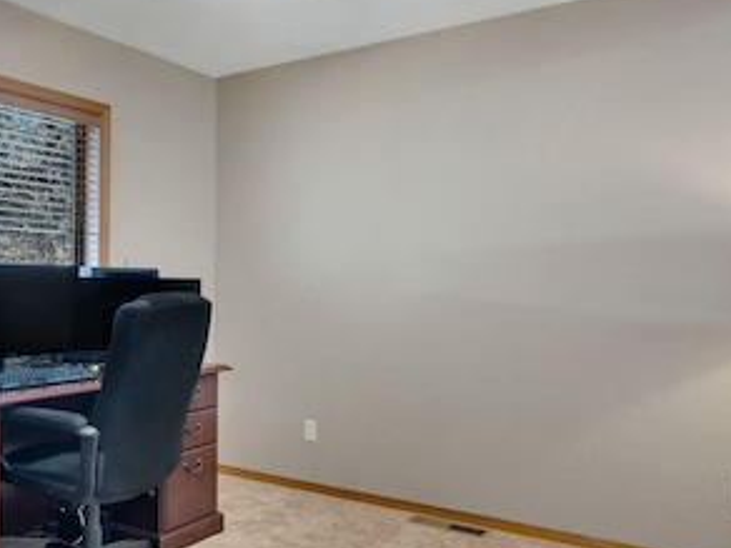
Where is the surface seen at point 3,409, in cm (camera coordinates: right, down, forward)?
(-128, 48, 240)

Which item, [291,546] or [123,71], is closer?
[291,546]

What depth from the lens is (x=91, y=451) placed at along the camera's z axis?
2330 millimetres

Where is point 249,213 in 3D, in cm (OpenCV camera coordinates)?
(-74, -37, 443)

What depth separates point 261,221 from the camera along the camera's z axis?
439 centimetres

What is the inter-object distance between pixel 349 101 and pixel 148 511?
95.7 inches

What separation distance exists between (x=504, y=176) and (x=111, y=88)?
2109 mm

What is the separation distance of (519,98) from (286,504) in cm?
240

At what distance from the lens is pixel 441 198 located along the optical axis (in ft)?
12.7

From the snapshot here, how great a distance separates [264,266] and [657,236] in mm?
2125

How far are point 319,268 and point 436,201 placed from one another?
0.79 metres

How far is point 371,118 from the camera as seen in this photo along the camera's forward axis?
406cm

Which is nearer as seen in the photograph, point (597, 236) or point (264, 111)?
point (597, 236)

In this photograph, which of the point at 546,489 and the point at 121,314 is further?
the point at 546,489

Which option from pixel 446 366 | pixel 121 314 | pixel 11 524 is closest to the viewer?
pixel 121 314

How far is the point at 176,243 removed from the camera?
4222mm

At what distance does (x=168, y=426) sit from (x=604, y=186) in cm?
220

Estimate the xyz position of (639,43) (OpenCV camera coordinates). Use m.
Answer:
(1.17, -1.01, 3.41)

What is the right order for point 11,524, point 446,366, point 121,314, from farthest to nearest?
point 446,366, point 11,524, point 121,314

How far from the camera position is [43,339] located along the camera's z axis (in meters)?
2.91

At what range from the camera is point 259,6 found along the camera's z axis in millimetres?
3426

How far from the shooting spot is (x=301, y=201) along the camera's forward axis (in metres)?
4.26

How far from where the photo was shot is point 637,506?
3.36 meters
